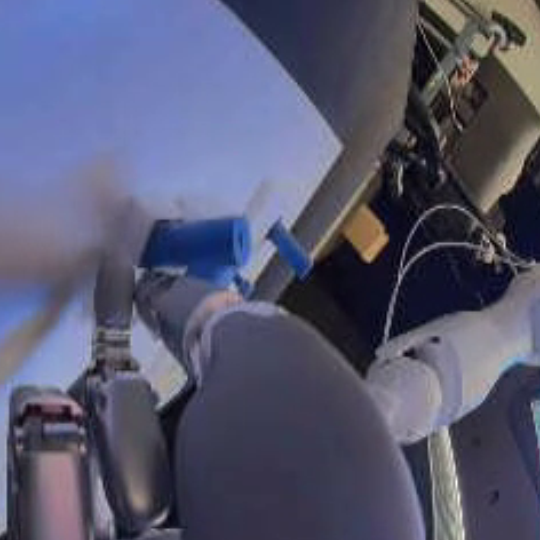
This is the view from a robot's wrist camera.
Estimate how far from the lens the surface at <291, 213> is.
Around 32.3 cm.
What's the range from the camera to the surface at <364, 117>?
Around 35.9 cm.
Report the depth value at the surface at <44, 133>.
Around 6.4 cm.
Need to know if the surface at <78, 181> is further from the camera than the surface at <291, 207>.
No.
Is the surface at <323, 33> nearer the camera than the surface at <245, 72>, or is it the reverse?
The surface at <245, 72>.
